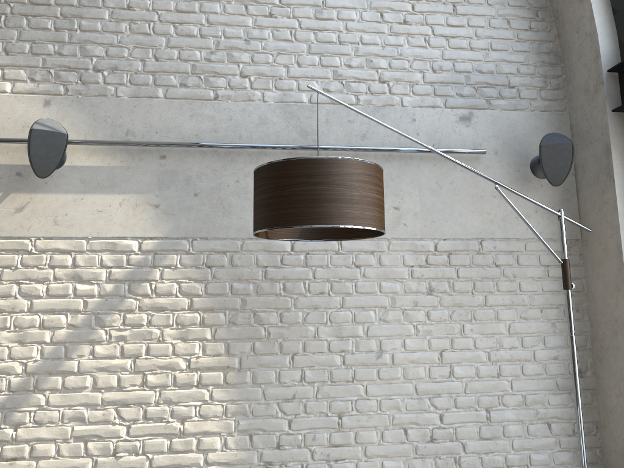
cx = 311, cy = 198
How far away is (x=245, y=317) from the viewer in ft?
9.46

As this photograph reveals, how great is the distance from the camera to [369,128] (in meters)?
3.15

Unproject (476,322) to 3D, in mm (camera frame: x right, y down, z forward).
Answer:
(926, 692, 3031)

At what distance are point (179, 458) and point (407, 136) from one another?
77.2 inches

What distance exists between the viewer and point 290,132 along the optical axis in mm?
3089

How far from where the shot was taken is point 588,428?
9.83ft

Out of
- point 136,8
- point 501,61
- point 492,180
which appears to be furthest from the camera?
point 501,61

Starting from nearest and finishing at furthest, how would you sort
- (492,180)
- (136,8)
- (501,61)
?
(492,180)
(136,8)
(501,61)

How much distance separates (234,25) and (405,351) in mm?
2102

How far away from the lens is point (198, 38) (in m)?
3.13

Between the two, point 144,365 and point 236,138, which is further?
point 236,138

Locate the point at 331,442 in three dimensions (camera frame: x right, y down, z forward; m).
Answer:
(0.10, 1.28, 2.82)

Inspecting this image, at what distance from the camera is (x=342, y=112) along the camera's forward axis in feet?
10.3

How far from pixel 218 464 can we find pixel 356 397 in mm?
782

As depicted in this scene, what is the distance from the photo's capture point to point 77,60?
3014 millimetres

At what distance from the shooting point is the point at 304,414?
2.84 meters

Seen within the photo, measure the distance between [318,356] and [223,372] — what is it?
1.65 feet

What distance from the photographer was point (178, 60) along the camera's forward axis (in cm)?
309

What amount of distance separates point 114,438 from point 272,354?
2.89ft

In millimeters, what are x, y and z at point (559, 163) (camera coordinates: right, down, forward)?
(1367, -195, 2976)

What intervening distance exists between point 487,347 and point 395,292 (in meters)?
0.60

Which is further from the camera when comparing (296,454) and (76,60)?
(76,60)

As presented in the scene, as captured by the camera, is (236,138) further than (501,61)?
No
